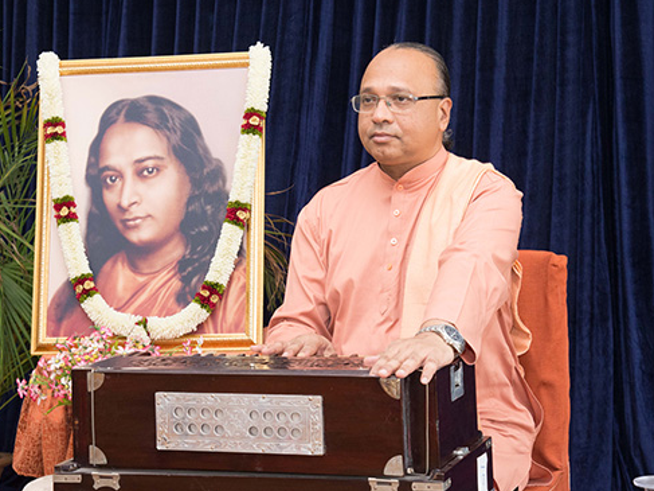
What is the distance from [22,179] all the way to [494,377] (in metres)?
2.64

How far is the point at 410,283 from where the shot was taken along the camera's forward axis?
2.91 metres

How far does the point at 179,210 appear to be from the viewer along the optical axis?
3836 millimetres

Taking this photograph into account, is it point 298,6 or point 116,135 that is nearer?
point 116,135

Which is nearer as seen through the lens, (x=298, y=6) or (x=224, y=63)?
(x=224, y=63)

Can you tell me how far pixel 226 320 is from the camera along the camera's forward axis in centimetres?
373

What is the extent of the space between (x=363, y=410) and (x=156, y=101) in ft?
7.23

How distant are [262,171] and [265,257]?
0.60 metres

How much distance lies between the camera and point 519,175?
171 inches

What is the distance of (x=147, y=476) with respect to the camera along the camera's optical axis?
2190 mm

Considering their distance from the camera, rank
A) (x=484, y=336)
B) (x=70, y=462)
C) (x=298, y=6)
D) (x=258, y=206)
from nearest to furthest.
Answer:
(x=70, y=462)
(x=484, y=336)
(x=258, y=206)
(x=298, y=6)

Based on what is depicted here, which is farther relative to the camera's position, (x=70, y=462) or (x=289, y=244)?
(x=289, y=244)

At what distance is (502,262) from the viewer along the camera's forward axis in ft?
9.04

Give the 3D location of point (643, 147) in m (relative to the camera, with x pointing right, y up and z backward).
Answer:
(1.29, 0.40, -4.16)

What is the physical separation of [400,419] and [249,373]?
322 mm

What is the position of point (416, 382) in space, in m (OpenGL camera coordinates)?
(0.18, -0.28, -2.07)

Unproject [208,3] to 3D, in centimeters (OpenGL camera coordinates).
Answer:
(-57, 117, -493)

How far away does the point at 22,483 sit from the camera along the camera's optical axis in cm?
509

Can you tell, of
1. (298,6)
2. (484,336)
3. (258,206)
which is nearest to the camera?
(484,336)

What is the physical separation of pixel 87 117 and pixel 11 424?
2.02 meters

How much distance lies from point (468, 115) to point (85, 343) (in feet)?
6.33

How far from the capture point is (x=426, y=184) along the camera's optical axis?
3.13m

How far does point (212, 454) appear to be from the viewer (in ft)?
7.00
